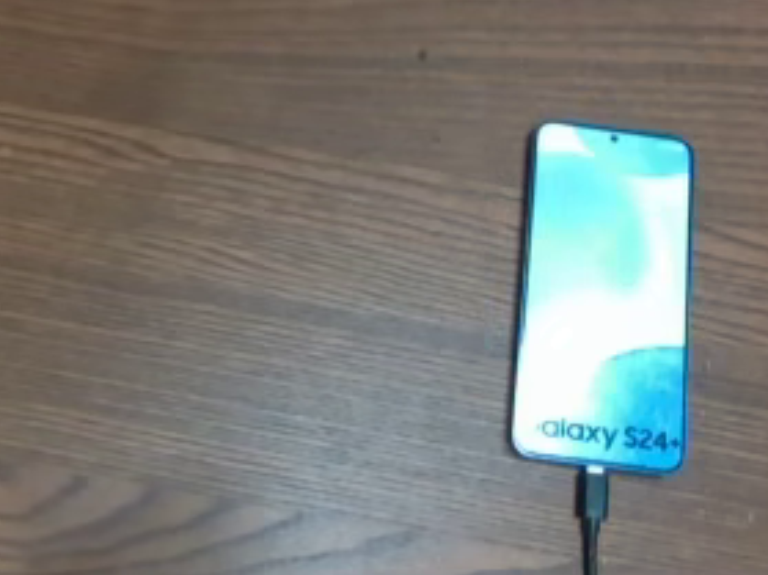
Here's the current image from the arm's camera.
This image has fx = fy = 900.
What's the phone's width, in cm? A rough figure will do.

7 cm.

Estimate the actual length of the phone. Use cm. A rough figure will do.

16 cm.

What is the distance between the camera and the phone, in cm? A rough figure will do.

39 cm.

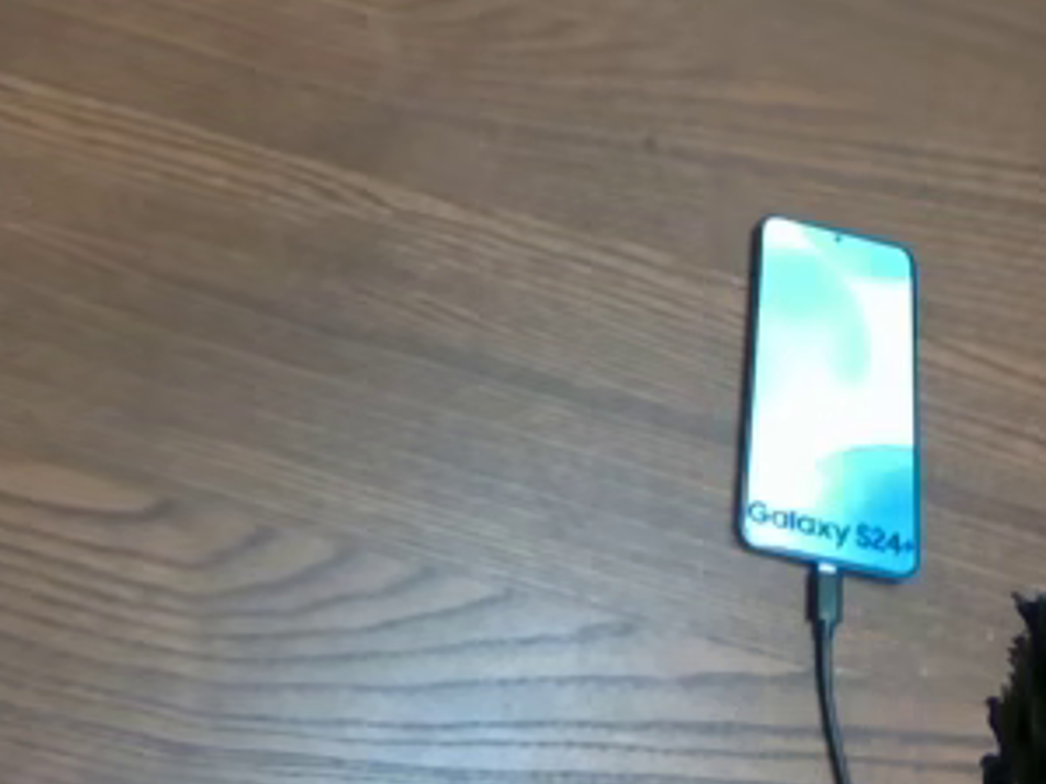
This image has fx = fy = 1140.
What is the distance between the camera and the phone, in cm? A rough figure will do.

48 cm.

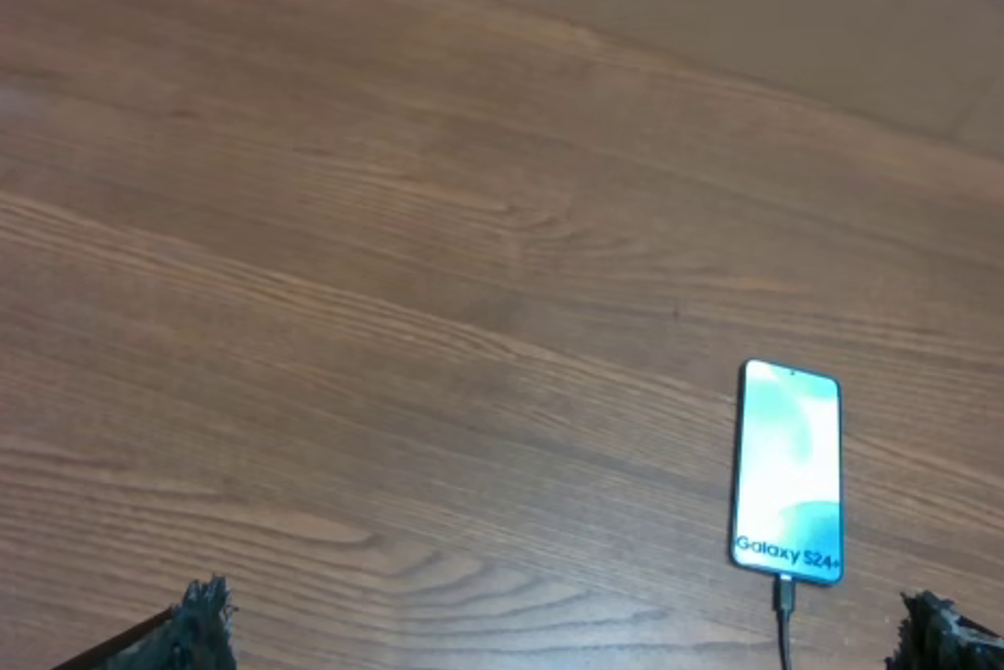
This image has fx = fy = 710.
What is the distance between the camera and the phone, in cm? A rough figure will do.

48 cm.

